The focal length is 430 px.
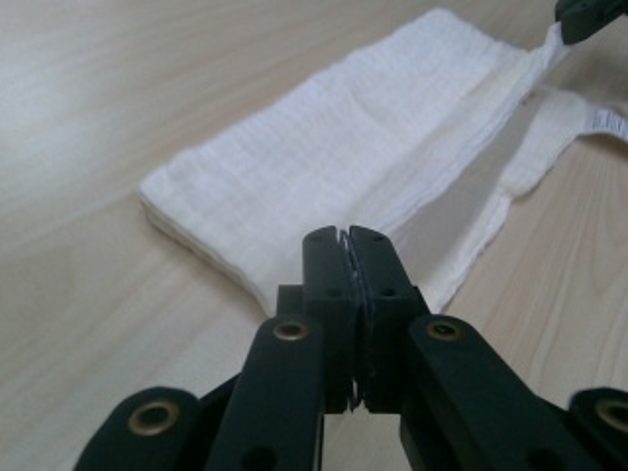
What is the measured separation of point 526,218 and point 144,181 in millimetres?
193

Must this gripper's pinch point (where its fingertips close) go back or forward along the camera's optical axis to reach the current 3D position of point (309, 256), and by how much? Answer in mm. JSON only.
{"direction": "back", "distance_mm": 20}

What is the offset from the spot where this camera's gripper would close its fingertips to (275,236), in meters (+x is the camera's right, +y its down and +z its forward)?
(-0.023, -0.007, 0.071)

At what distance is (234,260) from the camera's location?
17.2cm

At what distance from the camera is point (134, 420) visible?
0.182ft

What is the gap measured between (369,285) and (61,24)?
0.285m

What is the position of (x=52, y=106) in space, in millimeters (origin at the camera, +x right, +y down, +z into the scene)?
(-135, -66, 215)

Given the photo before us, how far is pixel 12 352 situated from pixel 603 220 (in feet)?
0.931

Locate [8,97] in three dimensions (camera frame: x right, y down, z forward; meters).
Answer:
(-0.157, -0.071, 0.213)

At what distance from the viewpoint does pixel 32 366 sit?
5.41 inches

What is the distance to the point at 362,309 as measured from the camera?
8.3 cm

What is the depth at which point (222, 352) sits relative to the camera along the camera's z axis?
0.153 meters

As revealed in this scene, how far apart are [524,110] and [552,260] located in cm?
13.4

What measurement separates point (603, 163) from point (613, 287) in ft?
0.341

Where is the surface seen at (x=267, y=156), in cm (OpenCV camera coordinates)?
(-2.4, -4.0, 21.7)

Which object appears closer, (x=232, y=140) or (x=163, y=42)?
(x=232, y=140)

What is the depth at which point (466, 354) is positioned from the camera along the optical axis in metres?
0.066

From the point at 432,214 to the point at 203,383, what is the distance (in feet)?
0.447

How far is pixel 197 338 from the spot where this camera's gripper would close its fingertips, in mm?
70

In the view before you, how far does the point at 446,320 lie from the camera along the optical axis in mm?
74

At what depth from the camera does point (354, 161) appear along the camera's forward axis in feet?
0.739

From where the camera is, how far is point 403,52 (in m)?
0.301

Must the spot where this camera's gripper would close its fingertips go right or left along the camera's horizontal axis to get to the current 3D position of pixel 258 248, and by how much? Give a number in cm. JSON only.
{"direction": "left", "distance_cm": 3.0}

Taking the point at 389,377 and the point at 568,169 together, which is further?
the point at 568,169

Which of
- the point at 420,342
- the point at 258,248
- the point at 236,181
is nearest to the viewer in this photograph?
the point at 420,342

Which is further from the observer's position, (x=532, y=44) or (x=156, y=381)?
(x=532, y=44)

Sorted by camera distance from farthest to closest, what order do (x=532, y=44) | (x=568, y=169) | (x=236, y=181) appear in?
(x=532, y=44), (x=568, y=169), (x=236, y=181)
